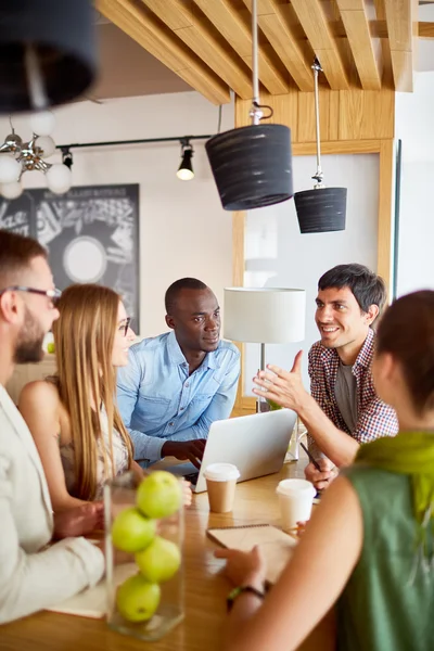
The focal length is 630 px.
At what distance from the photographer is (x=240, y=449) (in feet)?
6.16

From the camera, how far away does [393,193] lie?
3994 millimetres

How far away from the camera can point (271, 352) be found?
427cm

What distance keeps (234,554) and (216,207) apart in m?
4.15

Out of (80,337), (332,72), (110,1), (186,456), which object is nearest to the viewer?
(80,337)

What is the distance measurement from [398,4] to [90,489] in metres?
2.34

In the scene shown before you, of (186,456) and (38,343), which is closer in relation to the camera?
(38,343)

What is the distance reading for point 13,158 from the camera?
4141 millimetres

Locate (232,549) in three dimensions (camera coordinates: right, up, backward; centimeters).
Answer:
(3, -48, -135)

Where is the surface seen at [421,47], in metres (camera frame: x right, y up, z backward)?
(1.33, 1.81, -4.09)

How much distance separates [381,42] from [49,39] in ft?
10.6

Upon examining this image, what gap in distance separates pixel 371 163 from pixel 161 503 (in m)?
3.46

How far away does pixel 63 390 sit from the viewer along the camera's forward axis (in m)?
1.66

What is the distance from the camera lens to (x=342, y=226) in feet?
9.63

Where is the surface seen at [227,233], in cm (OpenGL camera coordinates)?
(8, 75, -518)

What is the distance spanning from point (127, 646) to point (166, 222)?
457cm

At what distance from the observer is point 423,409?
1.07 meters

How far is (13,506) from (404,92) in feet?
12.3

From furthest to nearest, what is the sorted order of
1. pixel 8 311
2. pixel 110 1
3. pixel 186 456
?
pixel 110 1 → pixel 186 456 → pixel 8 311

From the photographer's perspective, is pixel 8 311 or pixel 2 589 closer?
pixel 2 589

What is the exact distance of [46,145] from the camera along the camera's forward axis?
3990mm

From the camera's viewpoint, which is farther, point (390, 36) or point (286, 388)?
point (390, 36)

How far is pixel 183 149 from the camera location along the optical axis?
518 centimetres
